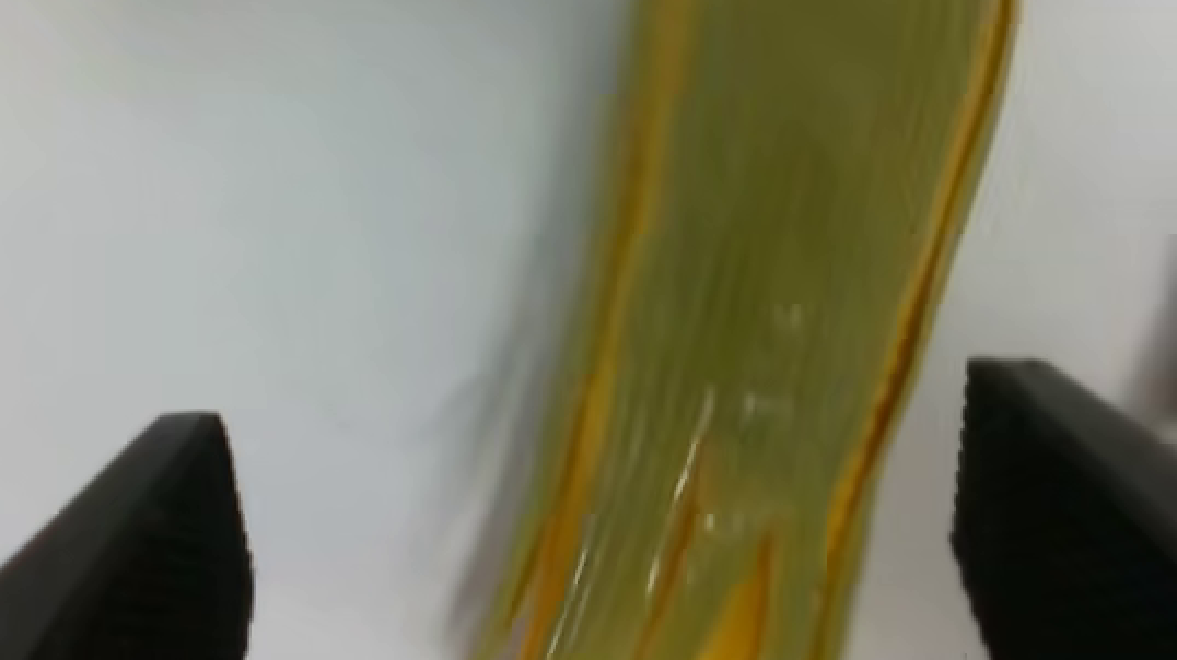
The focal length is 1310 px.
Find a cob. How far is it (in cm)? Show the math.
Location: (784, 267)
Edges: (598, 169), (949, 270)
Span in pixels = sqrt((949 - 598)^2 + (270 - 169)^2) = 365 px
Physical span: about 5.4 cm
Distance from the camera = focal length * physical span / span in pixels = 1310 * 5.4 / 365 = 19.4 cm
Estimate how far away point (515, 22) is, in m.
0.202
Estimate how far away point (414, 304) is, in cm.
21.3
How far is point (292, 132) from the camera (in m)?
0.214
